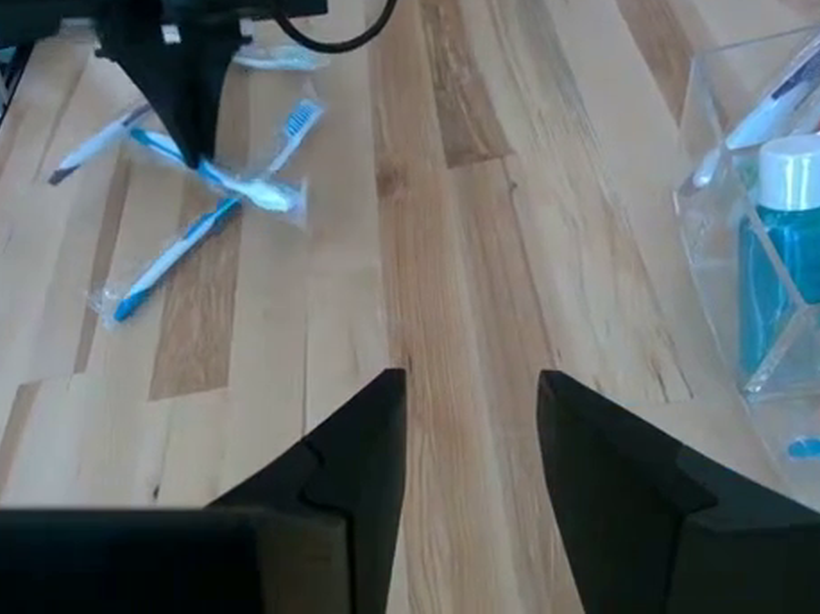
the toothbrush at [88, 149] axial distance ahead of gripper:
335mm
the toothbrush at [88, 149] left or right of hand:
Left
